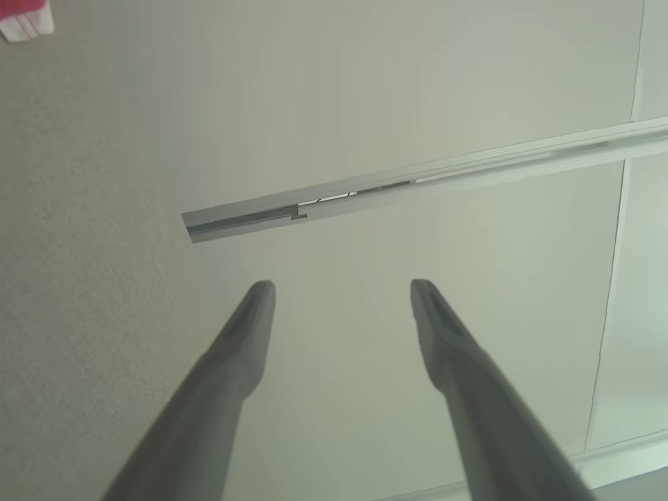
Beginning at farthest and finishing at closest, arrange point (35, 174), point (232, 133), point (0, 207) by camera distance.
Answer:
point (232, 133) > point (35, 174) > point (0, 207)

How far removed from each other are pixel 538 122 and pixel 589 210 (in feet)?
0.797

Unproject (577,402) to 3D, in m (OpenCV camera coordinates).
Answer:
(0.720, 0.448, 0.934)

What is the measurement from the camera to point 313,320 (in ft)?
2.713

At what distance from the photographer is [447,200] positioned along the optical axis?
0.738 meters

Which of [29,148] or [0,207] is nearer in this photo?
[0,207]

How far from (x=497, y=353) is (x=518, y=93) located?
61.8 cm

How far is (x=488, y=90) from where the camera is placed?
0.658 metres

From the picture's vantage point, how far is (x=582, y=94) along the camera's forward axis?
0.659m

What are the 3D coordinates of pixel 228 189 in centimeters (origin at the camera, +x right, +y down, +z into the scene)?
(-21.3, -12.4, 70.7)

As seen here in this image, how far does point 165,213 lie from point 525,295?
80.2 cm

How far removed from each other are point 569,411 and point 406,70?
1.040m

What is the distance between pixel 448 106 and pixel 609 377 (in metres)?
0.858

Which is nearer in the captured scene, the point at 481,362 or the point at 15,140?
the point at 481,362

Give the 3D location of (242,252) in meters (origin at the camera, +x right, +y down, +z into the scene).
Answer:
(-0.202, 0.006, 0.767)

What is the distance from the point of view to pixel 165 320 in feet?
0.955

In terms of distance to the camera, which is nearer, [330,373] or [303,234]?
[303,234]

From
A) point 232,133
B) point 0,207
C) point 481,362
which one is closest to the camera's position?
point 481,362

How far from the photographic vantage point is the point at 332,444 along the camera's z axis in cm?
96.4

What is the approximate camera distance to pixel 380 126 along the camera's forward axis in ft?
2.224

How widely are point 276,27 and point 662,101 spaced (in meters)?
0.774

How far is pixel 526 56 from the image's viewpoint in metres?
0.636

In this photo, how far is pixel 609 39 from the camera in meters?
0.621
